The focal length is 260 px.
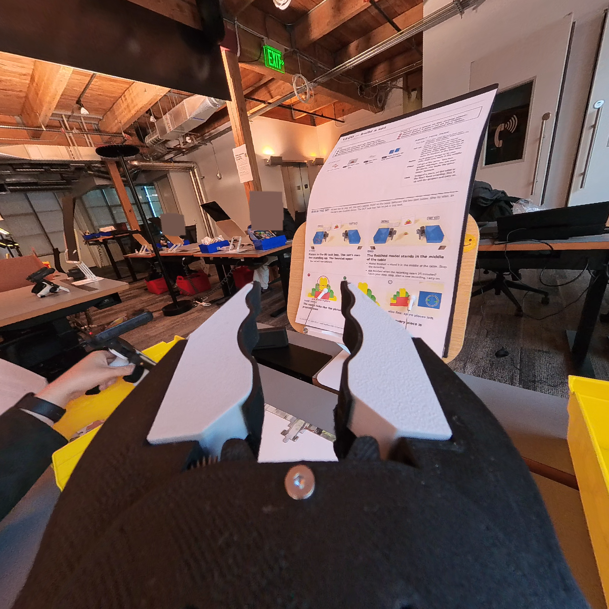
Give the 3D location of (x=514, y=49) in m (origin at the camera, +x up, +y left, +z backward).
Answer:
(2.873, -2.363, -2.873)

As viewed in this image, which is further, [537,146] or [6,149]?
[6,149]

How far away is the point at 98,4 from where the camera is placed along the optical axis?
2114 millimetres

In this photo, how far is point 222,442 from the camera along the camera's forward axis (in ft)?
0.215

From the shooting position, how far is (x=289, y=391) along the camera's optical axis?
1.850ft

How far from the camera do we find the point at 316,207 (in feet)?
1.670

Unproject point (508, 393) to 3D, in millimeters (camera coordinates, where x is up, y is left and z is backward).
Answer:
(-162, -372, -466)

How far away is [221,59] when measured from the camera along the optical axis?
295.9cm

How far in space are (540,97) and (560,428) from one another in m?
4.149

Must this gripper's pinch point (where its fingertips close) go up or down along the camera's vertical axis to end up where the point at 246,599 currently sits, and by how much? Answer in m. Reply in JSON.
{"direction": "down", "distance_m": 0.056}

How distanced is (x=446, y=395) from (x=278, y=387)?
543 millimetres

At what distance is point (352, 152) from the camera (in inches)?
19.86

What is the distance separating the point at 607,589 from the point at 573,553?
0.037 metres

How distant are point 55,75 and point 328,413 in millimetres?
5338

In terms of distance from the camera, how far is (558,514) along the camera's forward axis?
0.295 metres

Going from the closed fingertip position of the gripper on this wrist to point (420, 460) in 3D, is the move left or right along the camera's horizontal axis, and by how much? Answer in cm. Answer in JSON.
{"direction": "right", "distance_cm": 2.8}

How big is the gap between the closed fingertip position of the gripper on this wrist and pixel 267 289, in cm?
357.9

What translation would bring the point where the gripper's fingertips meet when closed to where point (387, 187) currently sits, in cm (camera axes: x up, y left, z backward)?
(17.7, -13.7, -26.3)

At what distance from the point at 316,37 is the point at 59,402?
4.983 metres

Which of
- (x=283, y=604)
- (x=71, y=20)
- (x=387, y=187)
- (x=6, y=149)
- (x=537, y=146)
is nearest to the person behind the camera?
(x=283, y=604)

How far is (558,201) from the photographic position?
123.90 inches

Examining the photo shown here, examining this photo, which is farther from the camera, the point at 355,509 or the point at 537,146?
the point at 537,146

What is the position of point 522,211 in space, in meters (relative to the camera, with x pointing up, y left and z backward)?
(0.543, -1.278, -1.495)

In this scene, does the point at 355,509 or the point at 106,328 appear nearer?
the point at 355,509

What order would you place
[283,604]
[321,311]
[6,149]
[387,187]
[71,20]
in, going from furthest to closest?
1. [6,149]
2. [71,20]
3. [321,311]
4. [387,187]
5. [283,604]

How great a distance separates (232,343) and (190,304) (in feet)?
11.952

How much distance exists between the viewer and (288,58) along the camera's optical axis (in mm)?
3745
